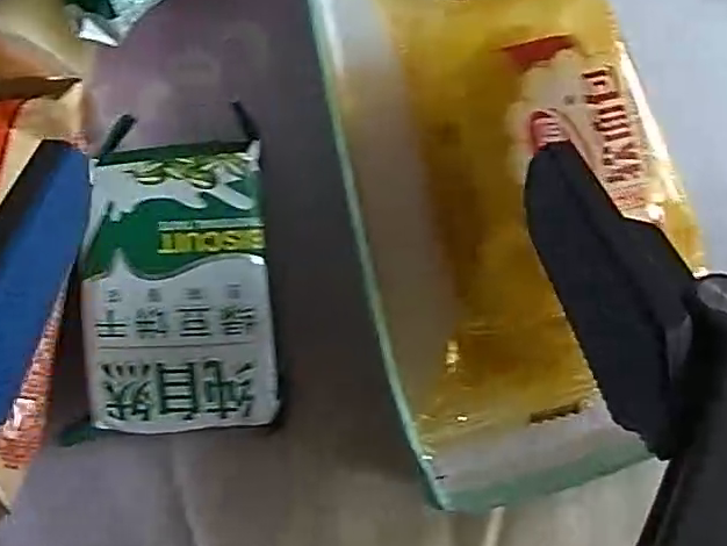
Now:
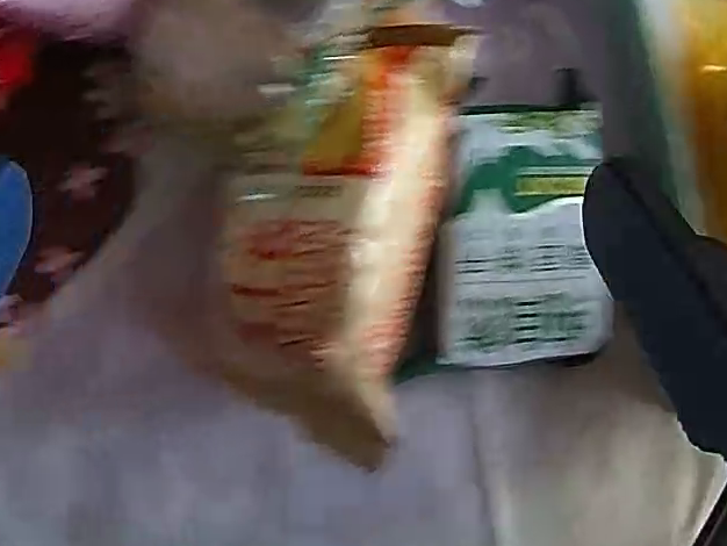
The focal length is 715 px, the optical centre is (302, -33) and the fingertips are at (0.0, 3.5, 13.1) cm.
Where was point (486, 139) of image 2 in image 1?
[121, 192]
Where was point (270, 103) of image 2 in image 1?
out of view
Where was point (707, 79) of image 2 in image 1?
[420, 98]
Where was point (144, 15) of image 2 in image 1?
out of view
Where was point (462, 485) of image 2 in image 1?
out of view
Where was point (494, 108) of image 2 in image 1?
[140, 154]
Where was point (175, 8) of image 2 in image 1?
out of view
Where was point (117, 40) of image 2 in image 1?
out of view
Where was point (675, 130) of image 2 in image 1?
[358, 168]
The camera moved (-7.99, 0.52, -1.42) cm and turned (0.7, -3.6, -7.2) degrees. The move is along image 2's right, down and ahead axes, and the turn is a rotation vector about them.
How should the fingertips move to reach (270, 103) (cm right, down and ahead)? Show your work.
Same point in image 1: out of view, so can't triangulate
Depth by eye ≈ 14.1 cm
Right of the camera = (x − centre x) × depth / focal length = (270 − 302) × 14.1 / 715 = -0.6 cm
Down from the camera = (y − centre y) × depth / focal length = (103 − (-33)) × 14.1 / 715 = 2.7 cm
From the fingertips = (right, down, depth) − fingertips = (-0.6, 2.7, 14.1) − (0.0, 3.5, 13.1) = (-0.6, -0.8, 1.0) cm
Is that point where the fingertips would close? maybe
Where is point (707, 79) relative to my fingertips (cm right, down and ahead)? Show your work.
Same point in image 1: (420, 98)
Lens distortion: too large to triangulate
Depth by eye ≈ 17.5 cm
Right of the camera ≈ 11.3 cm
Down from the camera ≈ 3.1 cm
From the fingertips = (right, down, depth) − fingertips = (11.3, 3.1, 17.5) − (0.0, 3.5, 13.1) = (11.3, -0.4, 4.4) cm
Is that point where the fingertips would close? no
